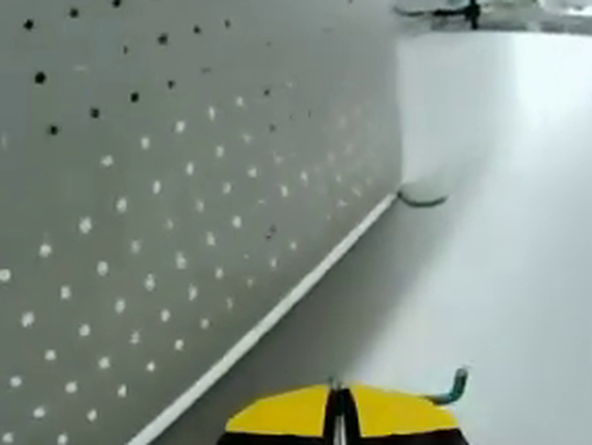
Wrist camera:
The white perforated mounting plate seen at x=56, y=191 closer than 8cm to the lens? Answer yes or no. no
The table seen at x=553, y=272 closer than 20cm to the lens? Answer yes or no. no
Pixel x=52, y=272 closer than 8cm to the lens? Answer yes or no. no
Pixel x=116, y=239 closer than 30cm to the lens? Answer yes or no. yes
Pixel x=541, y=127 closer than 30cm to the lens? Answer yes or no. no
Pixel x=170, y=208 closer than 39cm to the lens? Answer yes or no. yes
